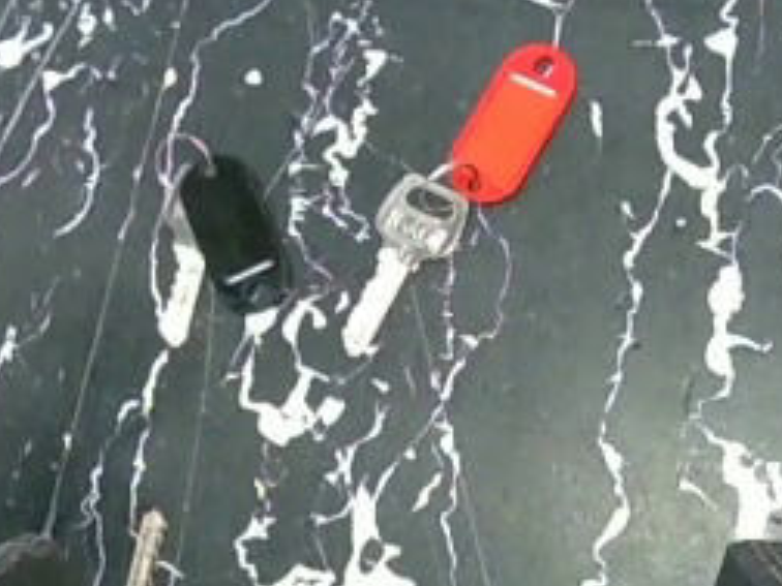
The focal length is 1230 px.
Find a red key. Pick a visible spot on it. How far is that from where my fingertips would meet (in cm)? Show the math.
Where the fingertips would meet: at (388, 561), depth ≈ 14.9 cm
Red key: at (532, 88), depth ≈ 33.5 cm
Forward = object depth - fingertip depth = 33.5 - 14.9 = 18.6 cm
Right of the fingertips ≈ 2.9 cm
Down from the fingertips ≈ -10.9 cm
Distance = √(forward² + right² + down²) = √(18.6² + 2.9² + (-10.9)²) = 21.8 cm
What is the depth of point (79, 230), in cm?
36.0
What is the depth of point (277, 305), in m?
0.342
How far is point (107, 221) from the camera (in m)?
0.359
